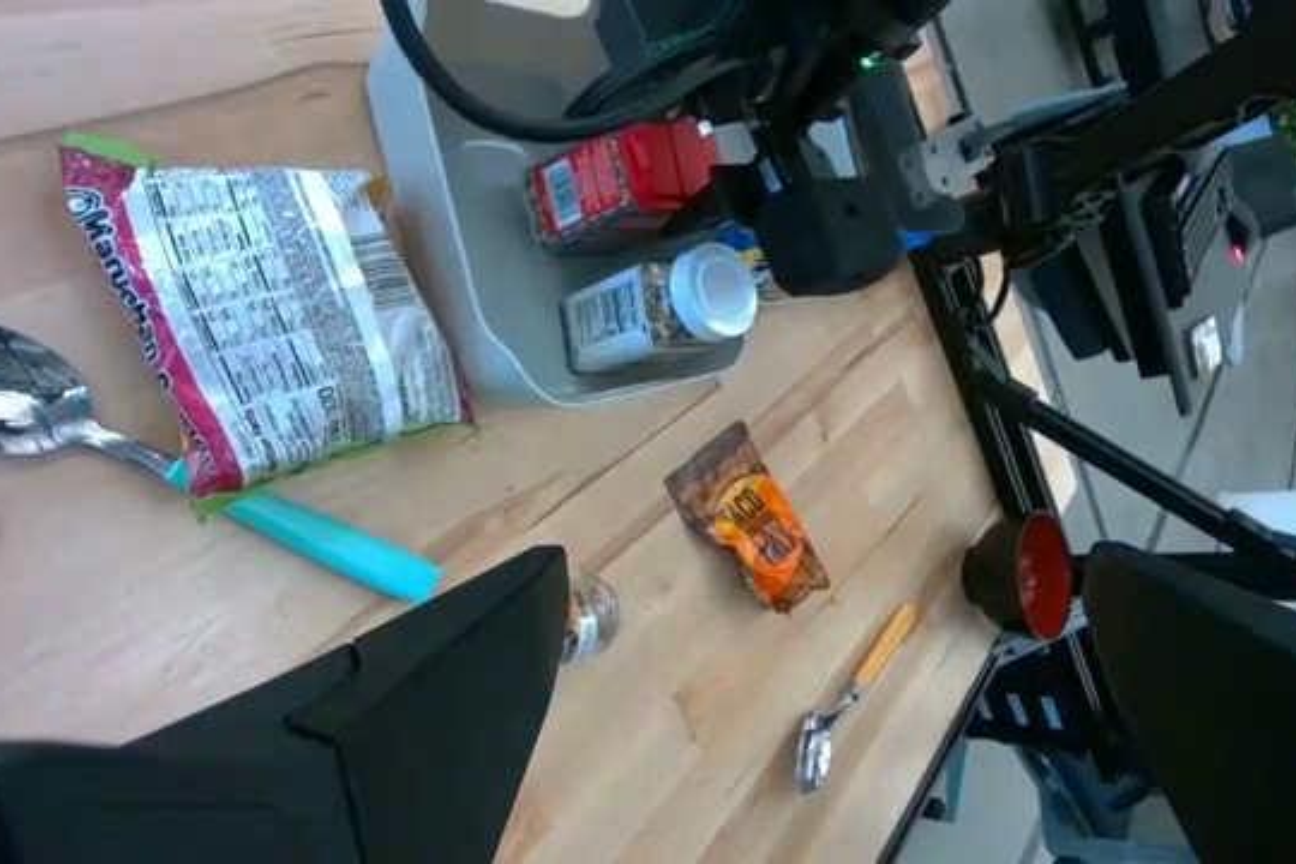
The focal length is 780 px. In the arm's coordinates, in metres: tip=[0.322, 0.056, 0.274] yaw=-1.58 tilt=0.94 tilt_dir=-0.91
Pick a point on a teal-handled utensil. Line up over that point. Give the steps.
Teal-handled utensil: at (42, 421)
Where the gripper would land: (259, 577)
Gap right in the picture ≈ -0.071 m
Gap up in the picture ≈ 0.049 m
Picture right, in the arm's axes = (cos(yaw), sin(yaw)) = (cos(-1.58), sin(-1.58)) = (-0.009, -1.000)
Picture up, in the arm's axes = (-sin(yaw), cos(yaw)) = (1.000, -0.009)
Move = gap right · picture right + gap up · picture up = -0.071 · (-0.009, -1.000) + 0.049 · (1.000, -0.009) = (0.050, 0.071) m
Target = tip + move = (0.322, 0.056) + (0.050, 0.071) = (0.372, 0.127) m
Length of the move = √(0.050² + 0.071²) = 0.087 m
Lined up already (within 0.02 m)? 0.087 ≥ 0.02, so no
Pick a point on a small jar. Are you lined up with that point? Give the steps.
Small jar: at (670, 308)
Where the gripper would land: (259, 577)
Gap right in the picture ≈ 0.131 m
Gap up in the picture ≈ 0.122 m
Picture right, in the arm's axes = (cos(yaw), sin(yaw)) = (cos(-1.58), sin(-1.58)) = (-0.009, -1.000)
Picture up, in the arm's axes = (-sin(yaw), cos(yaw)) = (1.000, -0.009)
Move = gap right · picture right + gap up · picture up = 0.131 · (-0.009, -1.000) + 0.122 · (1.000, -0.009) = (0.121, -0.132) m
Target = tip + move = (0.322, 0.056) + (0.121, -0.132) = (0.443, -0.076) m
Length of the move = √(0.121² + (-0.132)²) = 0.179 m
Lined up (within 0.02 m)? 0.179 ≥ 0.02, so no
